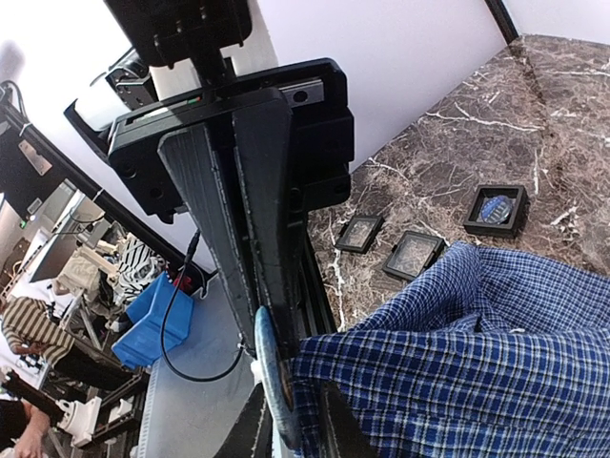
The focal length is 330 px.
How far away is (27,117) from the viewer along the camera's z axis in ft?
1.802

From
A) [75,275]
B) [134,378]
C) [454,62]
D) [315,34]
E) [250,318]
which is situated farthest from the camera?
[75,275]

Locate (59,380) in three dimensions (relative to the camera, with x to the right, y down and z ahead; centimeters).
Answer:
(-245.9, 156.3, 251.9)

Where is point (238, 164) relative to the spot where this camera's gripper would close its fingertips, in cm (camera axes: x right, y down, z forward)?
(-1.8, -7.2, 0.6)

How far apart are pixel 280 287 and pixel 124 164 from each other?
3.08 inches

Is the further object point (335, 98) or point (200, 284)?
point (200, 284)

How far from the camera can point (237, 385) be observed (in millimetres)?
483

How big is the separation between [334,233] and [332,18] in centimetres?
43.2

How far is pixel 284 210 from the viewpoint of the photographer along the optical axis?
0.317ft

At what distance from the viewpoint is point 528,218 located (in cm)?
32.1

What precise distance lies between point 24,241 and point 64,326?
2.589 meters

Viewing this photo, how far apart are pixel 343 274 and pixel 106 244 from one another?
3.547ft

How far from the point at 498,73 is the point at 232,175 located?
0.683 meters

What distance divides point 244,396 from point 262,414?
1.462ft

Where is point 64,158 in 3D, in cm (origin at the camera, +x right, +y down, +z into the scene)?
(-53.7, -16.3, 61.2)

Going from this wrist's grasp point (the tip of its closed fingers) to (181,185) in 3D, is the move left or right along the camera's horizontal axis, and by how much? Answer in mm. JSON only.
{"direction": "left", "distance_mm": 37}

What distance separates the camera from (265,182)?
9.7 centimetres

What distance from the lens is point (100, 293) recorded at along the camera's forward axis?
9.549ft

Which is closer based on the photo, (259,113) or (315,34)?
(259,113)

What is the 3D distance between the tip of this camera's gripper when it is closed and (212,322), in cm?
62.2

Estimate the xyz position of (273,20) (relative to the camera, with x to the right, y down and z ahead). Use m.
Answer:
(-0.046, -0.408, 0.549)

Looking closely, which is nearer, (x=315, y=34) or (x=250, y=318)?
(x=250, y=318)

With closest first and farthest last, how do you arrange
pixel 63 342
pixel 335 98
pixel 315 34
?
pixel 335 98 < pixel 315 34 < pixel 63 342

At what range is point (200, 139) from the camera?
0.334ft

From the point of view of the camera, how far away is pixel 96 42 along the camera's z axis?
51.6 cm

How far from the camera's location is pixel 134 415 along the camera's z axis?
615 mm

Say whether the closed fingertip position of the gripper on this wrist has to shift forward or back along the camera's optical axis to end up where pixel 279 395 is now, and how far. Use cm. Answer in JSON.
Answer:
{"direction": "back", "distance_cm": 2.1}
